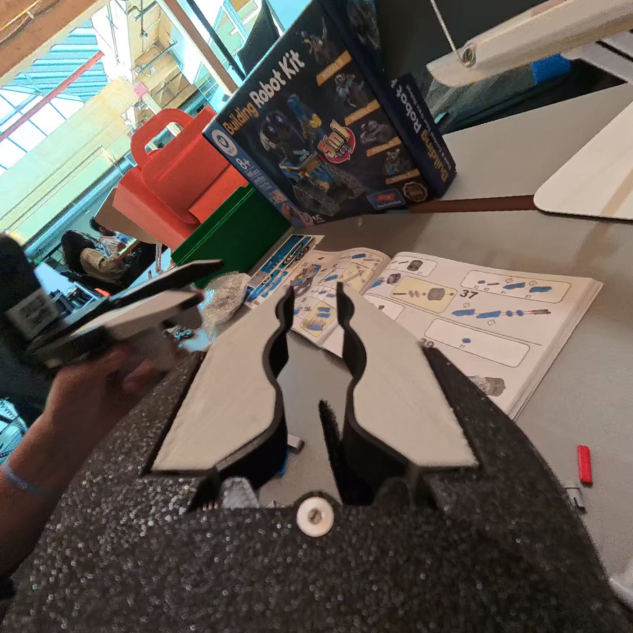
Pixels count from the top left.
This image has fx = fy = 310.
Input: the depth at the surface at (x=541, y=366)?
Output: The surface at (x=541, y=366) sits about 7.1 in away.
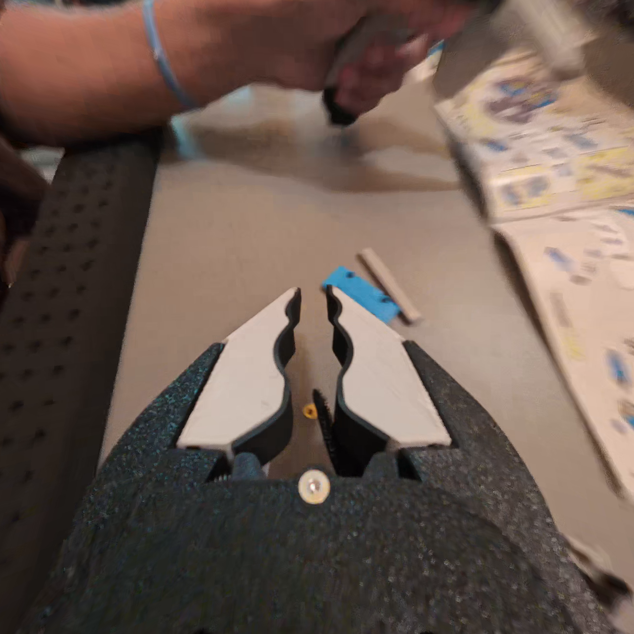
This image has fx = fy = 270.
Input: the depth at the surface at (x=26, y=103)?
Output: The surface at (x=26, y=103) sits about 9.1 in away.
